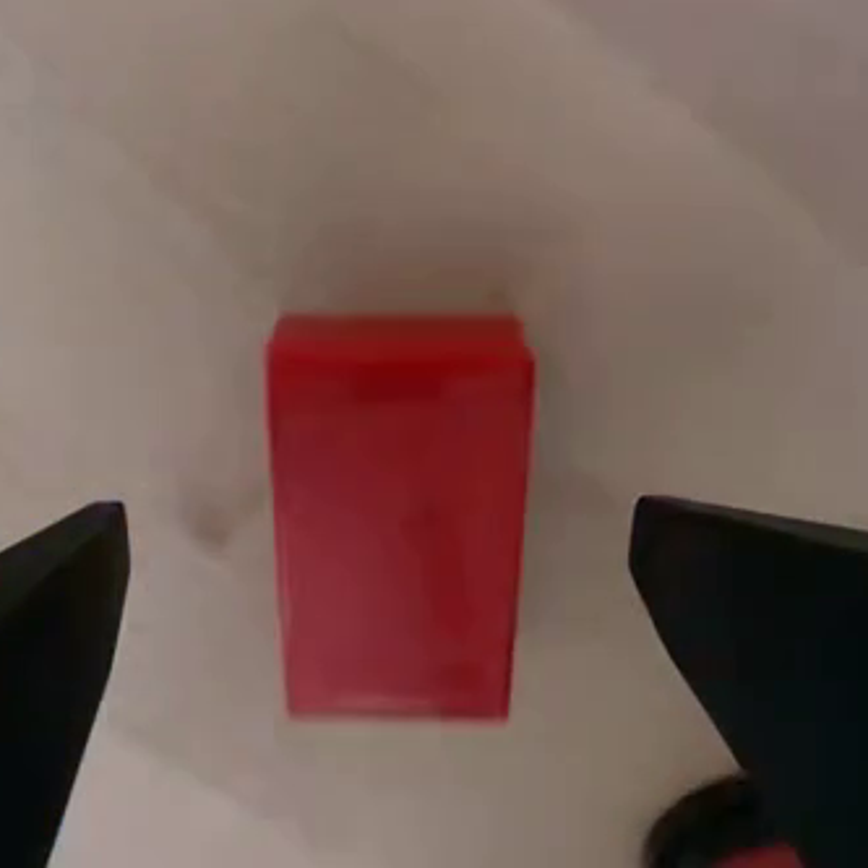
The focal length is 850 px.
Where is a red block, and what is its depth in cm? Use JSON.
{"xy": [400, 509], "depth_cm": 11.6}
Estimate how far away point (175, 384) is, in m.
0.129
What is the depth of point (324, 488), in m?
0.116
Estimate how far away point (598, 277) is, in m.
0.116
